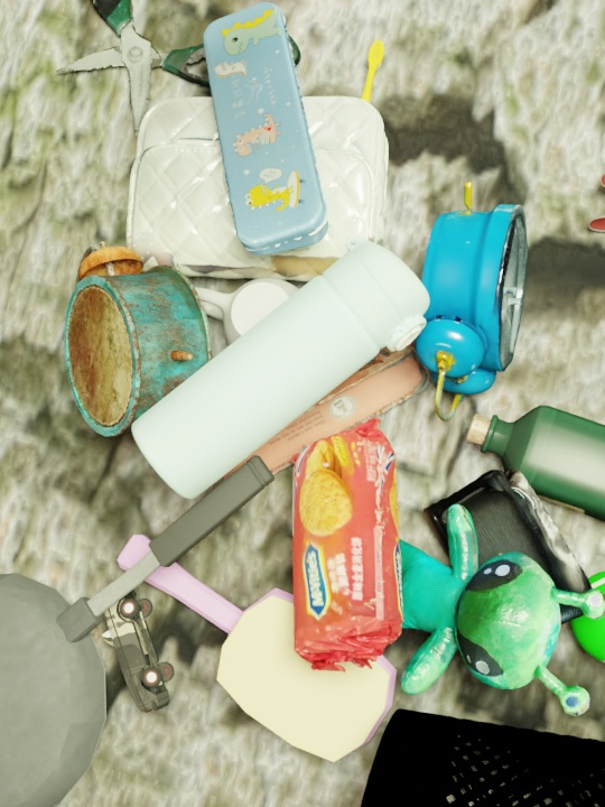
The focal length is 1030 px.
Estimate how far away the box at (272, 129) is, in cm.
71.9
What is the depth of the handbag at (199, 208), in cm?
76.8
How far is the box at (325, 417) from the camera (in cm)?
75.9
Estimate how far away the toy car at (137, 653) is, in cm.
74.9
